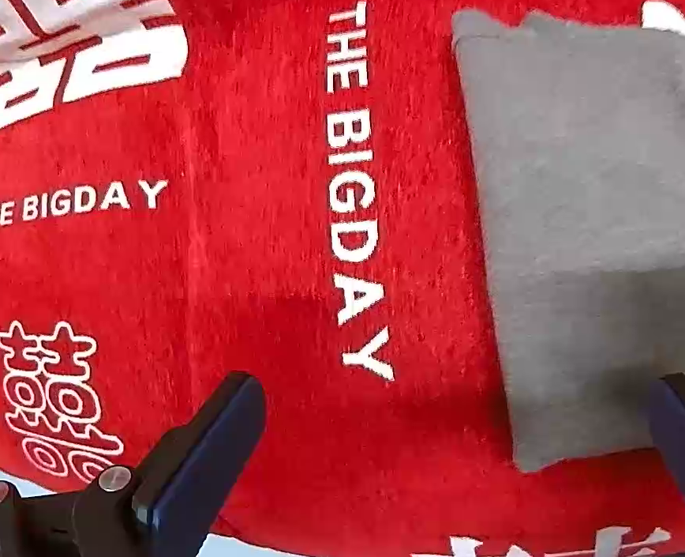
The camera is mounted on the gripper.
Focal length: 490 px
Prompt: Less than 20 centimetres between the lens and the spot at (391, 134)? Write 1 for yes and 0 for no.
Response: 0

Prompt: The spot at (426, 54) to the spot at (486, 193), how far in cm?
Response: 14.9 centimetres

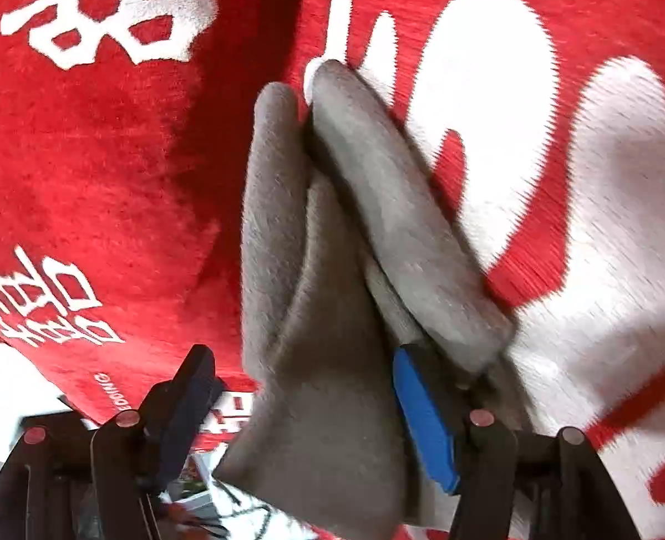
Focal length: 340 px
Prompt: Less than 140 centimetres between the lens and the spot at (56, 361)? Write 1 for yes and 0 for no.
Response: 1

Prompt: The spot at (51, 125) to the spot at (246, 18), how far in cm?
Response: 20.0 centimetres

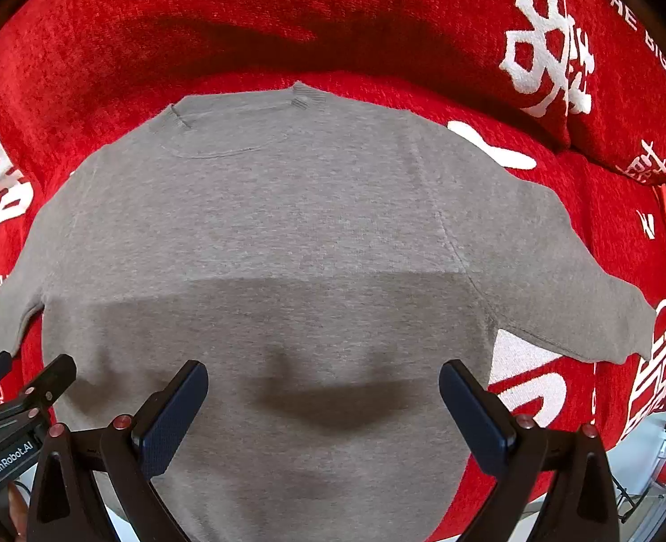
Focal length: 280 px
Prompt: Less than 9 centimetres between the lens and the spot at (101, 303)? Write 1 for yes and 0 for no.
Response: 0

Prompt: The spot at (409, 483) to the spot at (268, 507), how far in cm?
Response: 10.3 centimetres

